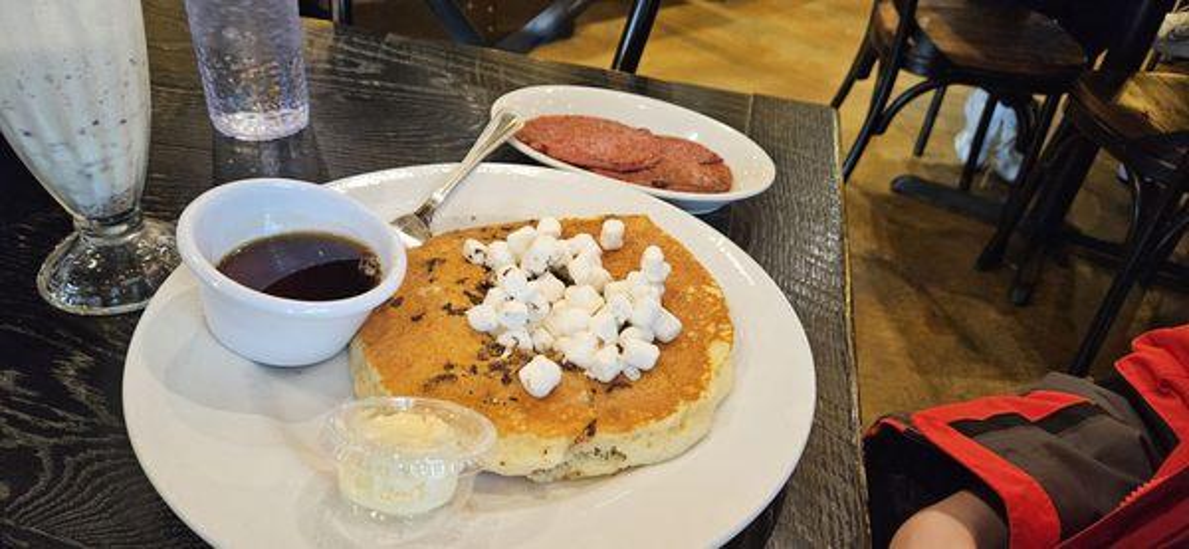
Q: The plastic butter cup width?
A. 6.0 cm
B. 9.2 cm
C. 14.0 cm
D. 4.0 cm
A: A. 6.0 cm
Q: From the image, estimate how long the pancake at pixel x=577, y=403 really is.
A. 8.3 cm
B. 16.0 cm
A: B. 16.0 cm
Q: Camera-wise, the plastic butter cup or the metal fork, which is closer?
A. the plastic butter cup
B. the metal fork
A: A. the plastic butter cup
Q: How far would I have to move to get from the pancake at pixel x=577, y=403 to the metal fork at pixel x=466, y=167 in a straight line?
A. 5.1 cm
B. 18.5 cm
C. 2.7 cm
D. 9.7 cm
A: B. 18.5 cm
Q: What is the distance between the camera and the pancake at pixel x=577, y=403?
A. 83.8 cm
B. 46.2 cm
A: B. 46.2 cm
